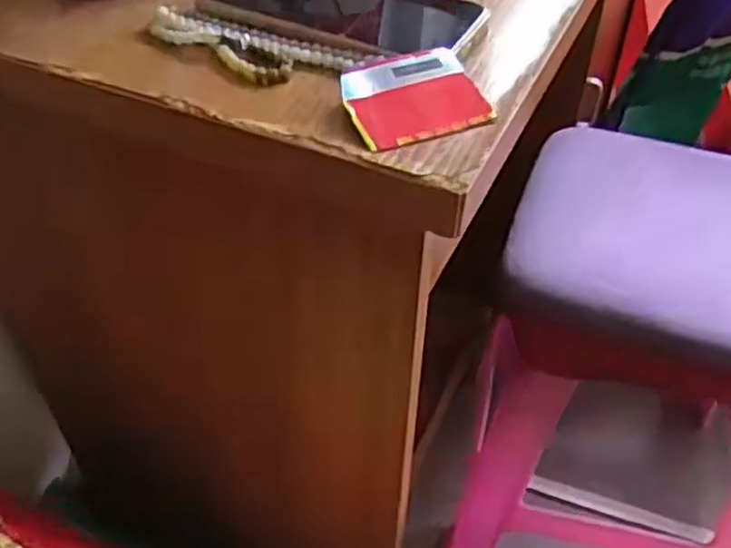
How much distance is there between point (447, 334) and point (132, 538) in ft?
1.491

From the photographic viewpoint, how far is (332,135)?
0.310 meters

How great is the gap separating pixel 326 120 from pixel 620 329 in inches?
15.83

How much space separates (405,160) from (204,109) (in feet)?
0.317

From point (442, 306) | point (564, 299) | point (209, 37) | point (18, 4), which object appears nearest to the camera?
point (209, 37)

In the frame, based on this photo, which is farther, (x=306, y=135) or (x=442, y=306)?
(x=442, y=306)

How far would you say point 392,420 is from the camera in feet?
1.624

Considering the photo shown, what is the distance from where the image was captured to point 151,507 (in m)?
0.820

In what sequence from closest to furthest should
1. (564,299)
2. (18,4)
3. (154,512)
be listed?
(18,4), (564,299), (154,512)

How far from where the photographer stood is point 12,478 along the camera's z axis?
79.2 centimetres

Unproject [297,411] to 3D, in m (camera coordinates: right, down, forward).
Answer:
(-0.052, 0.104, 0.548)

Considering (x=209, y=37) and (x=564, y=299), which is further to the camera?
(x=564, y=299)

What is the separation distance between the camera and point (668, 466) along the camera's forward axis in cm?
105.3

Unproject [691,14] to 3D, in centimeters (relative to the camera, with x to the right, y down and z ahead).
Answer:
(38.8, -30.8, 86.4)

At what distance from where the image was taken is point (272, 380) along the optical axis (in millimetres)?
540

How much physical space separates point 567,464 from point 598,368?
56.1 centimetres

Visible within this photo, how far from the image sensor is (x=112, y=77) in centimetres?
34.2

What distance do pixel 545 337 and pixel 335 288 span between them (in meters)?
0.284

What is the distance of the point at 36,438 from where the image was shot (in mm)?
812

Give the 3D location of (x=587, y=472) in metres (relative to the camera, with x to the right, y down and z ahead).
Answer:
(0.343, 0.307, 1.122)

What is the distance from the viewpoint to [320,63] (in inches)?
13.74

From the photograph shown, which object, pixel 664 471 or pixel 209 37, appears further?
pixel 664 471

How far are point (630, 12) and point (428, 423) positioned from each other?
0.684 metres
